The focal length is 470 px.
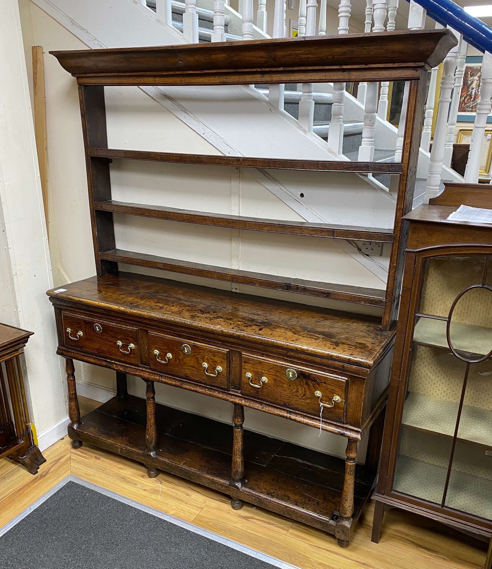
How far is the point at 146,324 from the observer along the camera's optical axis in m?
2.07

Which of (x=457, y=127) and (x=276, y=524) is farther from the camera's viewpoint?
(x=457, y=127)

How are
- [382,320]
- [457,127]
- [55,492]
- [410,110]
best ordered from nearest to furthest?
[410,110] < [382,320] < [55,492] < [457,127]

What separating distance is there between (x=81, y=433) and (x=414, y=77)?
87.8 inches

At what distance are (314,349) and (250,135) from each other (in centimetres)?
101

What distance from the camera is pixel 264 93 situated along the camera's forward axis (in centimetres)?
209

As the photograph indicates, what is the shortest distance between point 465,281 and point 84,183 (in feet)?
6.55

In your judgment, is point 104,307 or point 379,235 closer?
point 379,235

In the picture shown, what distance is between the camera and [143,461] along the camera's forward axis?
7.59 feet

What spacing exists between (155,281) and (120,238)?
1.16 feet

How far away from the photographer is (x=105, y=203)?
238cm

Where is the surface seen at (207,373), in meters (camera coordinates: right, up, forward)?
(-0.17, -0.38, 1.99)

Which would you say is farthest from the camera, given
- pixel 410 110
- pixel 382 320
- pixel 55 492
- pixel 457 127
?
pixel 457 127

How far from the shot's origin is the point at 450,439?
1.77 m

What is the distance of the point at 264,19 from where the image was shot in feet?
8.22

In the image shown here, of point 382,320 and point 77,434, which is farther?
point 77,434

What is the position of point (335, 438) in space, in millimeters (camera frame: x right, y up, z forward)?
(436, -752, 2295)

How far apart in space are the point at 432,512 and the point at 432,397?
1.45 feet

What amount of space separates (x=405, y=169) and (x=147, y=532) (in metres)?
1.80

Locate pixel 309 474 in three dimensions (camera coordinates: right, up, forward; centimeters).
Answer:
(29, -88, 217)

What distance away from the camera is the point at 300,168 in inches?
71.8

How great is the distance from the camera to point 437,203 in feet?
6.11

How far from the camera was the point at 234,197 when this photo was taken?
7.32 feet
